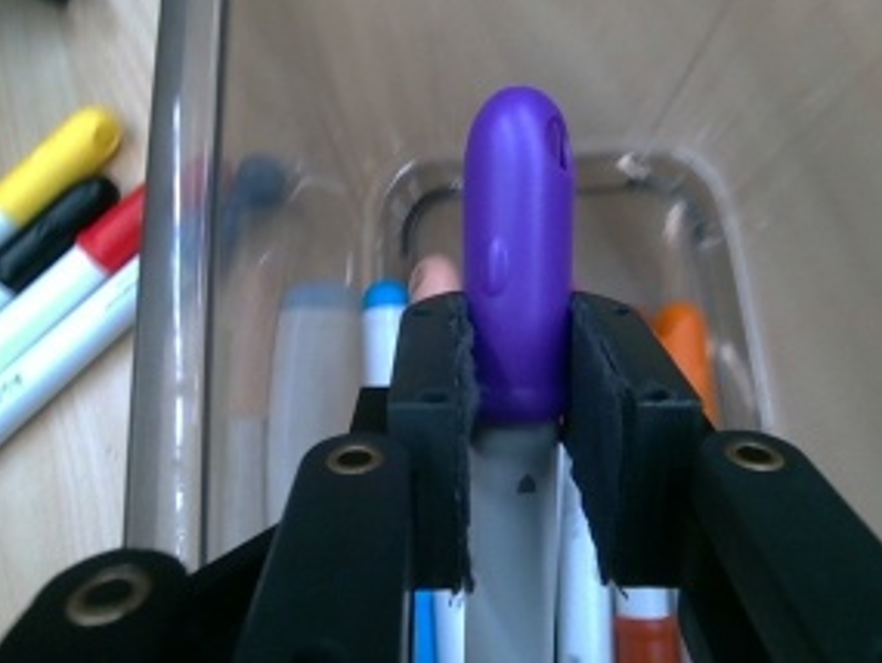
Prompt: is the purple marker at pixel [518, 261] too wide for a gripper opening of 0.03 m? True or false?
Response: false

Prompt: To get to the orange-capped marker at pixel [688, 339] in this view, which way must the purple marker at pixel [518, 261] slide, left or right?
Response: right

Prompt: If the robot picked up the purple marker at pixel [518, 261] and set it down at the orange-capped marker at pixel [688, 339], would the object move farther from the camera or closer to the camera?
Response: farther

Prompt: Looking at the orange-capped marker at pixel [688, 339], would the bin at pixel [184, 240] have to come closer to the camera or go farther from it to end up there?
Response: farther

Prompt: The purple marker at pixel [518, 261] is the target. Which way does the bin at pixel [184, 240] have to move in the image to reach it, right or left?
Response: right

